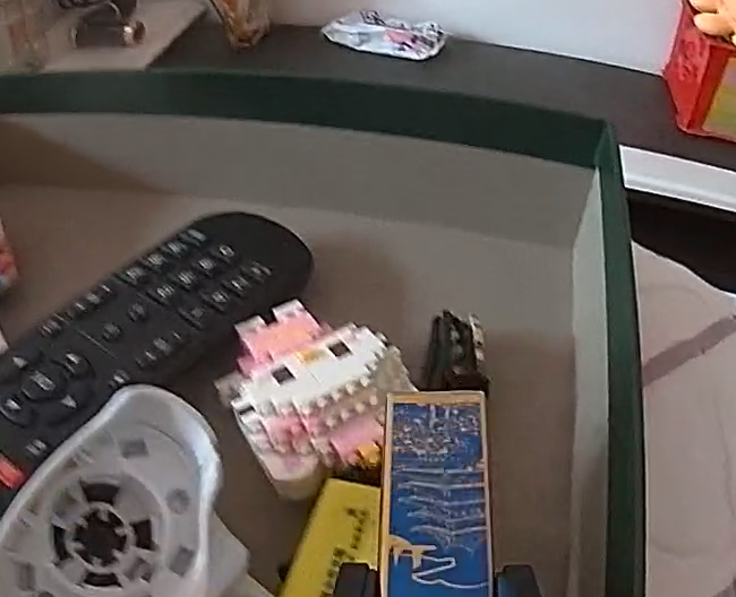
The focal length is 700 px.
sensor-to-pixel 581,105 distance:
984 mm
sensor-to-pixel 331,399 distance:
163 mm
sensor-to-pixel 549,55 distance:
1109 mm
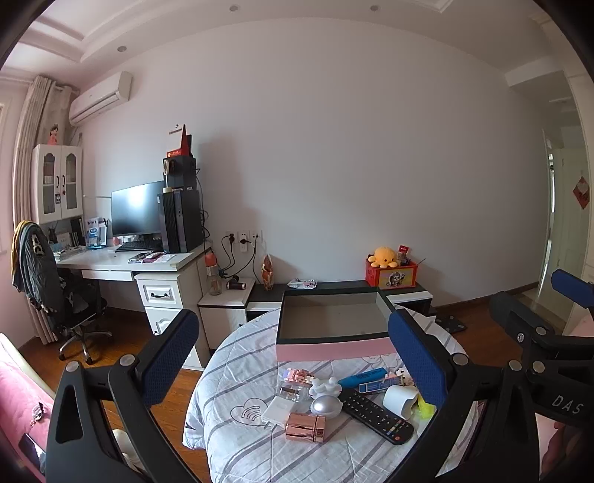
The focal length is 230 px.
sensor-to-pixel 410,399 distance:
271 mm
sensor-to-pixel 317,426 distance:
237 mm
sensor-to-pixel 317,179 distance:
1501 mm
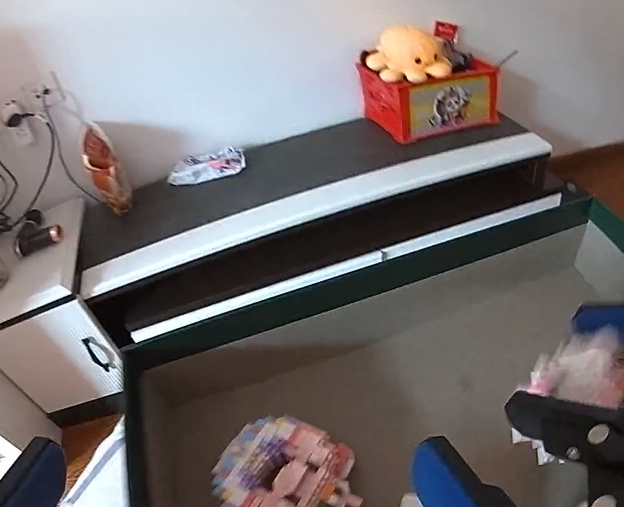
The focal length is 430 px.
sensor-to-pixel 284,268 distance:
905 mm
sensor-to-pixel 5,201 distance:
945 mm
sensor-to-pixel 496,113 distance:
1089 mm
